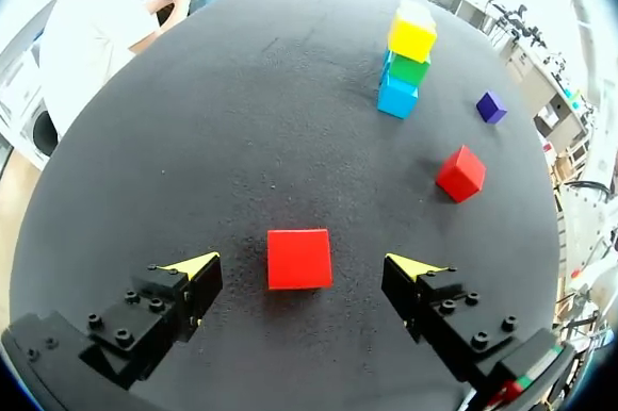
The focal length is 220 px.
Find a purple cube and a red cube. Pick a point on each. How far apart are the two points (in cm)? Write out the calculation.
Purple cube: pixel (486, 109), depth ≈ 21.1 cm
Red cube: pixel (298, 256), depth ≈ 10.4 cm
Offset across the image ≈ 27.5 cm
Depth offset = 21.1 - 10.4 = 10.7 cm
Total distance = √(offset across the image² + depth offset²) = √(27.5² + 10.7²) = 29.5 cm
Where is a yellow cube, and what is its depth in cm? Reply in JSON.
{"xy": [412, 34], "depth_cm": 12.5}
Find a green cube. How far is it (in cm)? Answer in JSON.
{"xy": [405, 69], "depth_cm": 16.4}
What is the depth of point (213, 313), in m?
0.11
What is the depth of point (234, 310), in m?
0.11
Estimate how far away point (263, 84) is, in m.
0.20
